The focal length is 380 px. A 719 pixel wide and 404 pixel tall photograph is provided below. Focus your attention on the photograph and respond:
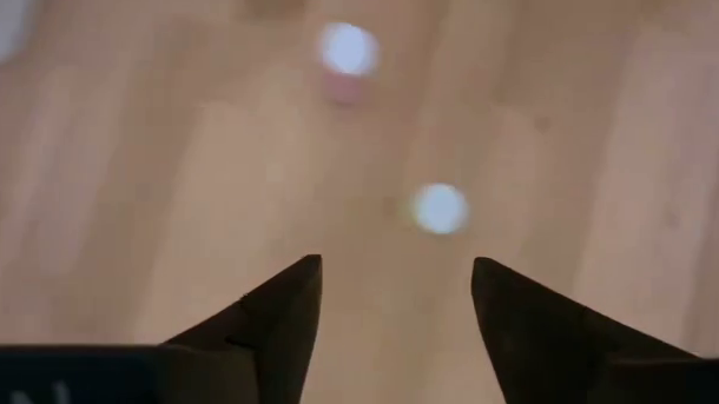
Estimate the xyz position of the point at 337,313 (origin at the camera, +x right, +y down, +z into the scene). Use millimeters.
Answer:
(-15, 76, 256)

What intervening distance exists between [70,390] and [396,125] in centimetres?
24.9

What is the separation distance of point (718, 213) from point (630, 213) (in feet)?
0.254

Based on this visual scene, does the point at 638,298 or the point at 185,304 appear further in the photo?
the point at 638,298

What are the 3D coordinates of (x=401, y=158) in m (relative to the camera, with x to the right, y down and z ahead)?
(0.029, -0.030, 0.267)

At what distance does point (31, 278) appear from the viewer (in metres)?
0.236

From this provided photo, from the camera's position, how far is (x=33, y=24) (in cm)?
24.1

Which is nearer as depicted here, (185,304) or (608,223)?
(185,304)

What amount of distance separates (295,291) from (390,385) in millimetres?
211

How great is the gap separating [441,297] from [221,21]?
241 mm

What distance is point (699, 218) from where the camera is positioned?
0.292 metres

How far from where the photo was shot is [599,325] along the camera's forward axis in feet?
0.207

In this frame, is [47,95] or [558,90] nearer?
[47,95]

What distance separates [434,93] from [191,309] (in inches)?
8.67

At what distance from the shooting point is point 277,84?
260mm

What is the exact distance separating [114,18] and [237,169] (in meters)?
0.125

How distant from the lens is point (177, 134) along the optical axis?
0.822ft

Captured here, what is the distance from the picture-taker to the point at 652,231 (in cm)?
28.6

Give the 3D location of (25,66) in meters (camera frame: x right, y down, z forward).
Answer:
(-0.210, -0.085, 0.242)

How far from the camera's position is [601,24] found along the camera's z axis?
0.290m

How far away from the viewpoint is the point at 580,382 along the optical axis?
58 mm
